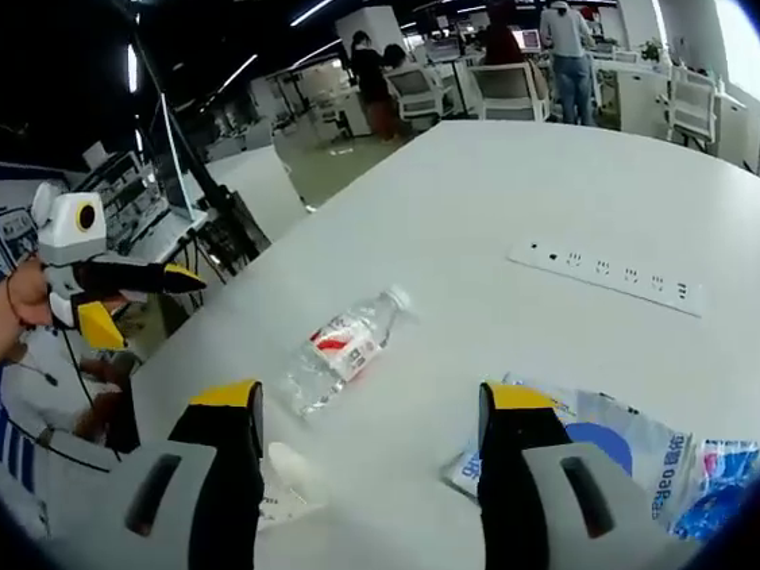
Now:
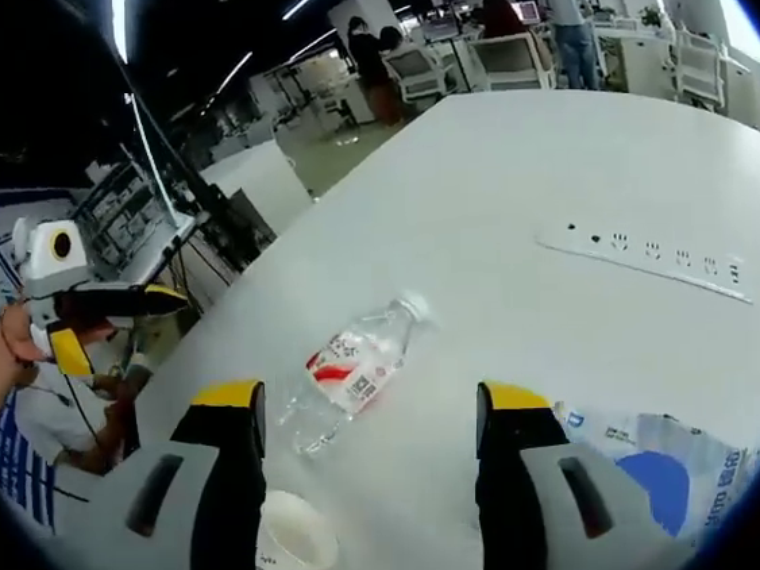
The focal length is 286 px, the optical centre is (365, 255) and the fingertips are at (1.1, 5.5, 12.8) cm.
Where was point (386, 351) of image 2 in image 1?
[375, 331]
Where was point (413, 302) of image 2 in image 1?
[399, 295]
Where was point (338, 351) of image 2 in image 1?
[337, 328]
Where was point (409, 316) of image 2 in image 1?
[394, 306]
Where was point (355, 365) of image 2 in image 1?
[351, 338]
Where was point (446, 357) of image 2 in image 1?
[423, 341]
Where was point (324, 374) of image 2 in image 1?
[325, 345]
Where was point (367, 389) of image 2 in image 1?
[359, 360]
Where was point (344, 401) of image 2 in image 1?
[341, 368]
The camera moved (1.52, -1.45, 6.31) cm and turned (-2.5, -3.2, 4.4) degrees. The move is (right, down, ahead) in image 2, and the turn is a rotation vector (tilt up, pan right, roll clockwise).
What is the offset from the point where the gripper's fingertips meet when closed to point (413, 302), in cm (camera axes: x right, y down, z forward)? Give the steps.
Same point in image 1: (399, 295)
Lens distortion: small
Without the rotation = (399, 295) rotated by (2.5, 3.2, -4.4) degrees = (418, 279)
Shift in y = 279 − 302 = -23 px
Pixels from centre = 279 − 255 = 24 px
Depth = (focal length × move down − pixels from centre × move ahead) ÷ shift = (286 × (-1.45) − 24 × 6.31) ÷ (-23) = (-414.7 − 151.44) ÷ (-23) = -566.14 ÷ (-23) = 24.6 cm
Right of the camera = (x − centre x) × depth ÷ focal length = (413 − 365) × 24.6 ÷ 286 = 4.1 cm
Down from the camera = (y − centre y) × depth ÷ focal length = (302 − 255) × 24.6 ÷ 286 = 4.0 cm
From the fingertips = (right, down, depth) − fingertips = (4.1, 4.0, 24.6) − (1.1, 5.5, 12.8) = (3.0, -1.5, 11.8) cm
If I closed now, would that point be between the fingertips? no
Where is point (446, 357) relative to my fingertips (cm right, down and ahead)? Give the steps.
Same point in image 1: (423, 341)
Lens distortion: too large to triangulate
Estimated depth ≈ 22.9 cm
Right of the camera ≈ 7.0 cm
Down from the camera ≈ 8.8 cm
From the fingertips = (right, down, depth) − fingertips = (7.0, 8.8, 22.9) − (1.1, 5.5, 12.8) = (5.9, 3.3, 10.1) cm
If I closed now, would that point be between the fingertips? no
